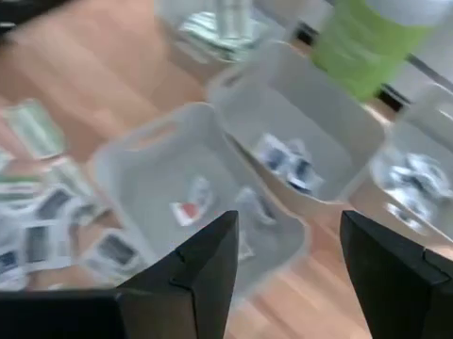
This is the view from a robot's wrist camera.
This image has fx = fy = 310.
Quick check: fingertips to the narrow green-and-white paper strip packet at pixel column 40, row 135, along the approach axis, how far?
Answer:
It's 255 mm.
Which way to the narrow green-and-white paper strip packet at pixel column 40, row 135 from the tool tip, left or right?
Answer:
That's left.
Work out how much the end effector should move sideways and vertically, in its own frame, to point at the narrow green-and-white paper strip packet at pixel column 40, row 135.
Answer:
The gripper should go 280 mm to the left and 33 mm down.
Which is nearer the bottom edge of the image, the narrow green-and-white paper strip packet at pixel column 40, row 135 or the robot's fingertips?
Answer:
The robot's fingertips are nearer the bottom of the image than the narrow green-and-white paper strip packet at pixel column 40, row 135.
